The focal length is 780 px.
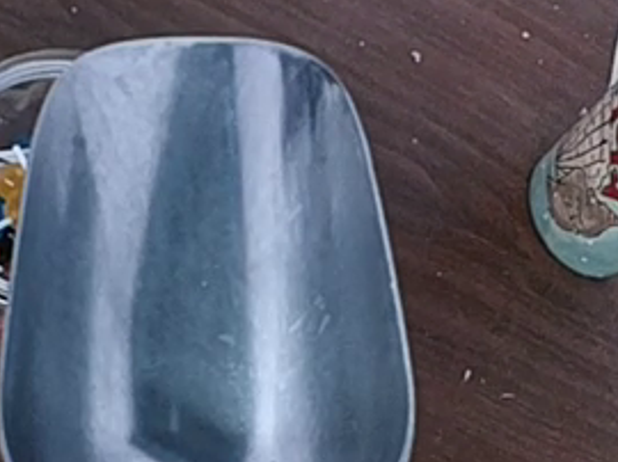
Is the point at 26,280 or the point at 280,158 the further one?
the point at 280,158

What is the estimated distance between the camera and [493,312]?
36.8 cm

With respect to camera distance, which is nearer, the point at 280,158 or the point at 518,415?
the point at 280,158

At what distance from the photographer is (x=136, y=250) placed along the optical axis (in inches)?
4.93

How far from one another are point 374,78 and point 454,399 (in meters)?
0.17

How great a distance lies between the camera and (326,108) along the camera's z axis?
137 mm

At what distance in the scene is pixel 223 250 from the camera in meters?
0.13

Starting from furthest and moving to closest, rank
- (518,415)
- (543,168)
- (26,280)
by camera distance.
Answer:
(543,168)
(518,415)
(26,280)

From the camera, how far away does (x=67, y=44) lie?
346mm

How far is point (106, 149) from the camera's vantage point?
0.13 metres

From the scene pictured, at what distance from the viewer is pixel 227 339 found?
0.12 m

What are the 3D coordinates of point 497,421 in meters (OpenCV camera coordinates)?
(0.089, 0.088, 0.347)

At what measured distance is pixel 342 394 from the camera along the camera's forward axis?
0.379 feet

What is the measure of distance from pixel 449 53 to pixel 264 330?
0.33m

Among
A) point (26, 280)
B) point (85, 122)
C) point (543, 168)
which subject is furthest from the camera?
point (543, 168)

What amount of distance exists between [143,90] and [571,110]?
35.9cm

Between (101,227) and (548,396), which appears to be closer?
(101,227)

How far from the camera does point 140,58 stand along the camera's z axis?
0.14 metres

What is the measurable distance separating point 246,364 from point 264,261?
18 millimetres

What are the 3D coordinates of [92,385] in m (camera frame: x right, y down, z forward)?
(-0.032, 0.023, 0.112)

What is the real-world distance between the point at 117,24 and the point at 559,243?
24.6cm

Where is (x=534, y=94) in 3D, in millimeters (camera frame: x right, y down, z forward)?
(132, -78, 435)

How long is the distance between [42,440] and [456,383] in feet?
0.89
